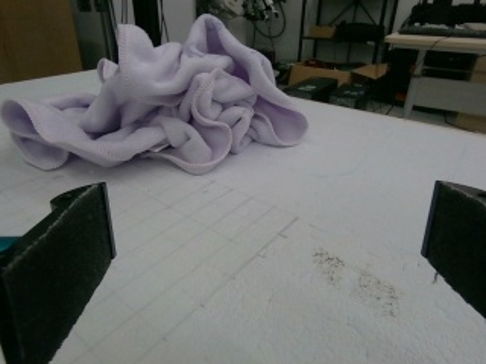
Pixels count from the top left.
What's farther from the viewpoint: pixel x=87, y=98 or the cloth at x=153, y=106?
pixel x=87, y=98
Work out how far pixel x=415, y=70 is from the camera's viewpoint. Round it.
164 centimeters, roughly.
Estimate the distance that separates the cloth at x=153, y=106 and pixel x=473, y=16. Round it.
Around 276 centimeters.
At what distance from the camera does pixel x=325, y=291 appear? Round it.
It's roughly 17 centimeters from the lens.
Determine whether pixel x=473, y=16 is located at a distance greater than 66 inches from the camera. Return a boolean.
True
